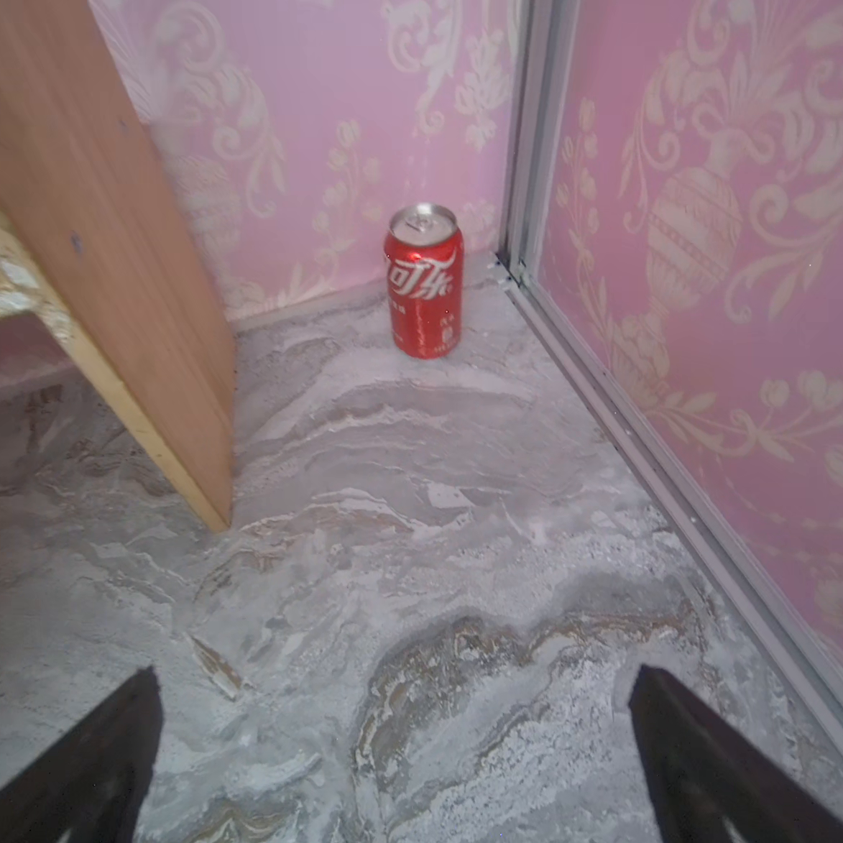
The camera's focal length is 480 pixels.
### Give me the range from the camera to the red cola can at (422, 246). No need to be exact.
15 in

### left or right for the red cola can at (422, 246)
Right

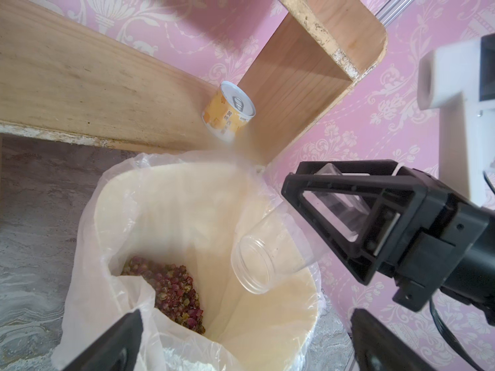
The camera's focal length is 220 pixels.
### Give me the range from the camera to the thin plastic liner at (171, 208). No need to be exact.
11 in

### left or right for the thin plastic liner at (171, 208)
Left

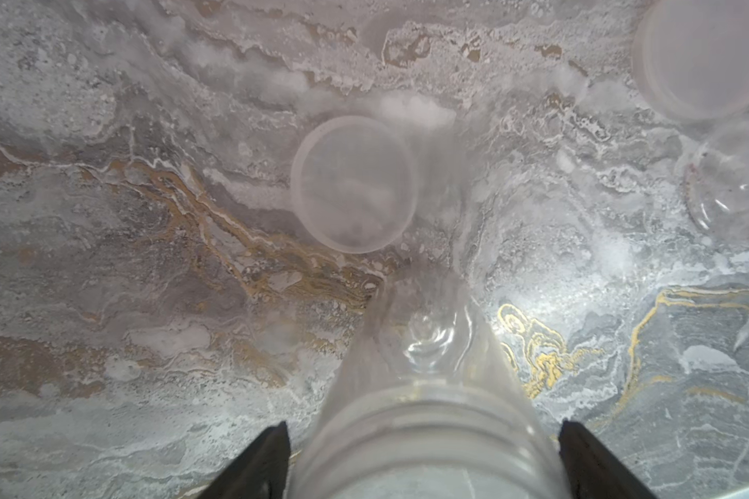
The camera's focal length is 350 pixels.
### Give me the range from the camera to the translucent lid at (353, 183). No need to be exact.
6 in

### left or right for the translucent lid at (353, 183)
Left

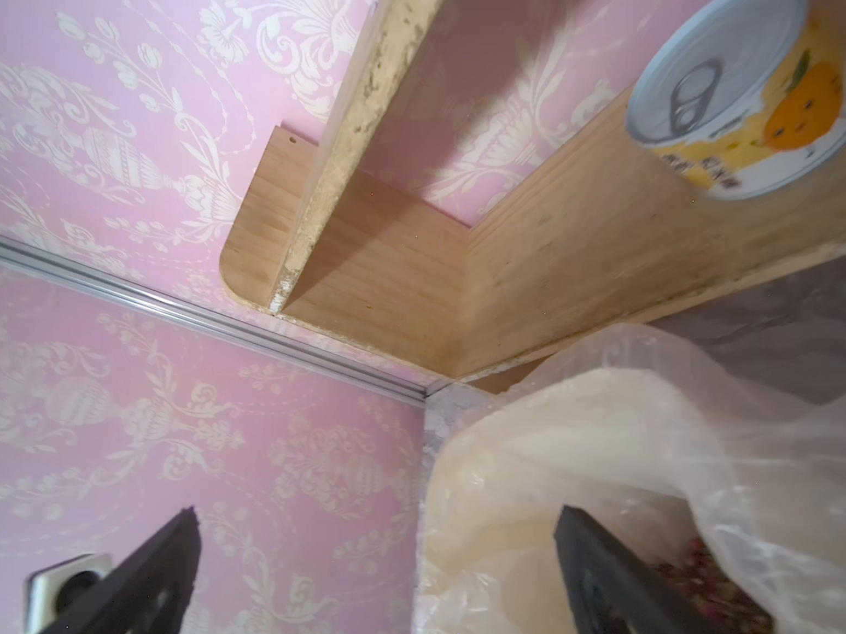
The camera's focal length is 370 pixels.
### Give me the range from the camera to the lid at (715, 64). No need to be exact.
7 in

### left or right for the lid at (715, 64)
Right

